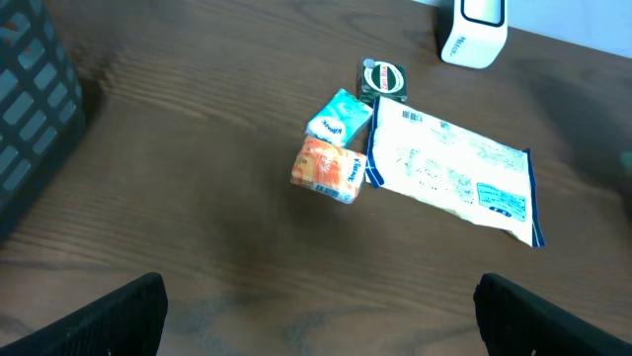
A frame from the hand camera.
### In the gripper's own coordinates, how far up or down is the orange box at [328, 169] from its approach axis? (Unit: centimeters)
Down 7.1 centimetres

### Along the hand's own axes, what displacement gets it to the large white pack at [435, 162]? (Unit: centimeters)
Right 13.2 centimetres, then down 7.1 centimetres, then forward 26.2 centimetres

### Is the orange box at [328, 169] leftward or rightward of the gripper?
Right

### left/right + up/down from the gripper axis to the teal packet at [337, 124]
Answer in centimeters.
Right 2.1 centimetres, then down 3.5 centimetres

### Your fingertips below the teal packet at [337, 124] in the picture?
Yes

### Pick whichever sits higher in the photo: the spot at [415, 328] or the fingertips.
The fingertips

